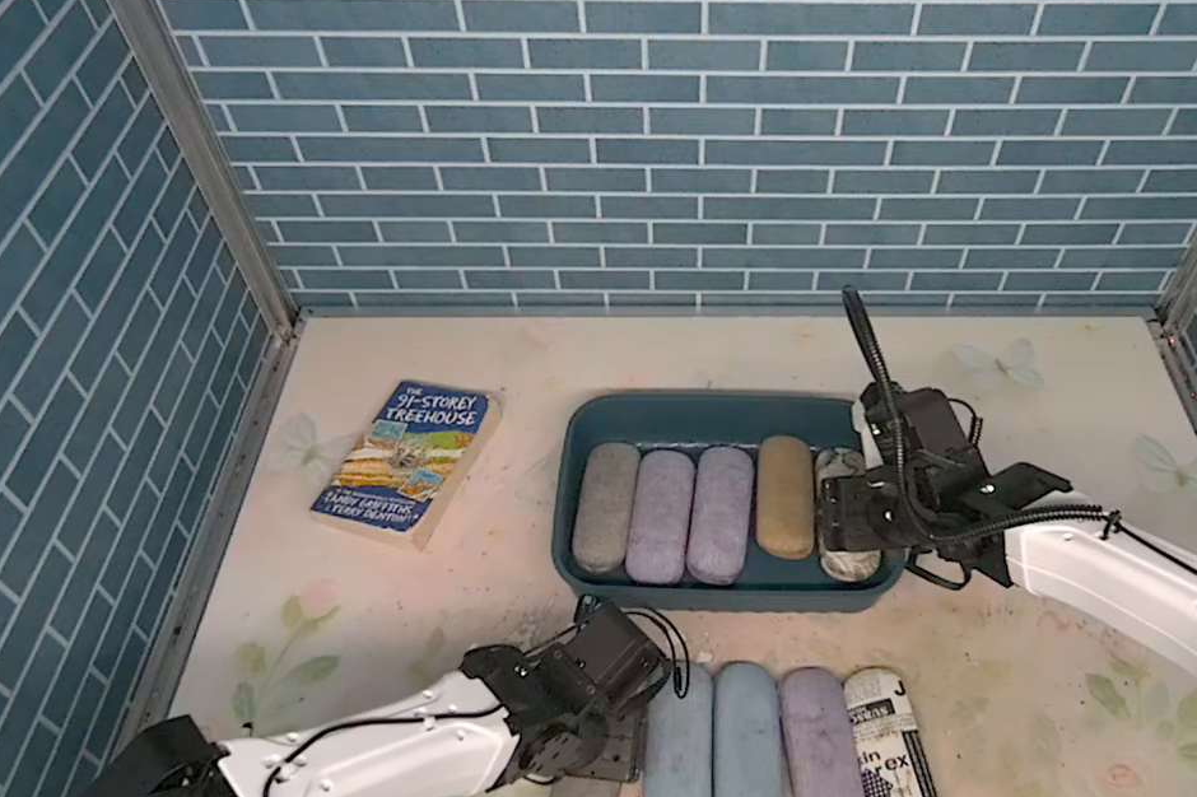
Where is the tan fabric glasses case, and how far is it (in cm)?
(785, 462), 105.3 cm
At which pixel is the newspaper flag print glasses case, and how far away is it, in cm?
(897, 779), 82.6 cm
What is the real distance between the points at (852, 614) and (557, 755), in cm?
40.7
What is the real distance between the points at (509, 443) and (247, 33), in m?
0.515
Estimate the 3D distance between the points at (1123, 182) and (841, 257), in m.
0.344
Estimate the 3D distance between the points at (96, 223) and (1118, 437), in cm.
112.0
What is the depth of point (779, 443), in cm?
108.0
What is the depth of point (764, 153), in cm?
108.2
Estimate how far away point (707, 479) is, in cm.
102.0
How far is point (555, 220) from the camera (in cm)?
116.4
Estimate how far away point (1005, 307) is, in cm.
128.0
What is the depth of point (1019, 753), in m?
0.877
